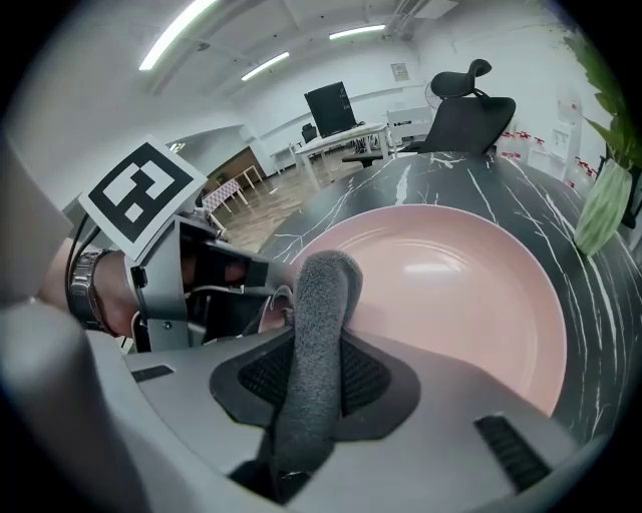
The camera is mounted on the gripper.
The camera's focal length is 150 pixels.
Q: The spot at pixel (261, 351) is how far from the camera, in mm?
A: It's about 63 millimetres away.
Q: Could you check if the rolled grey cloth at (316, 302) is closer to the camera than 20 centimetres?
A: yes
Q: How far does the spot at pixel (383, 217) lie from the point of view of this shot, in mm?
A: Maybe 172 millimetres.
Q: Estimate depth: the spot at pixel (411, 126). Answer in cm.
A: Close to 88.3 centimetres.
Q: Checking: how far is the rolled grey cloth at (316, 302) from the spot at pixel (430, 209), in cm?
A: Roughly 15.7 centimetres.
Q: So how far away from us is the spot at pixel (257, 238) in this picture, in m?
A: 2.088 metres, roughly.
